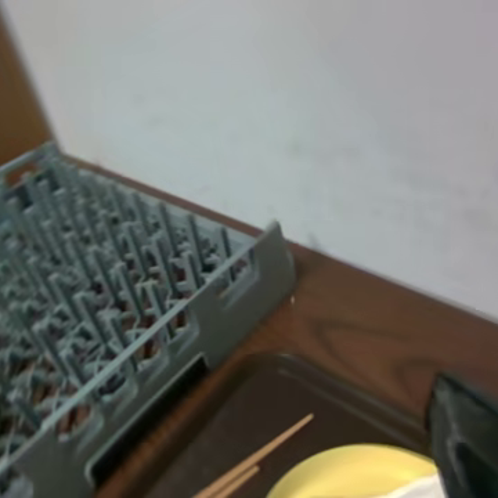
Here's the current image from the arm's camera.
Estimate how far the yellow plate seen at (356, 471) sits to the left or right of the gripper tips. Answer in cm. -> 11.9 cm right.
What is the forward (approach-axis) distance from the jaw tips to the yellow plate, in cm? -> 18.0 cm.
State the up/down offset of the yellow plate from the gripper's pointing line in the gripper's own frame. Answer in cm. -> 24.1 cm down.
